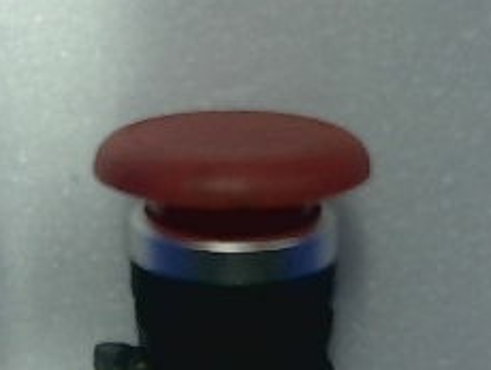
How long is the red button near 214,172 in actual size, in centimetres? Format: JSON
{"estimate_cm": 3.7}

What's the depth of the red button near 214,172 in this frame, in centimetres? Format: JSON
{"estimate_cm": 12.8}

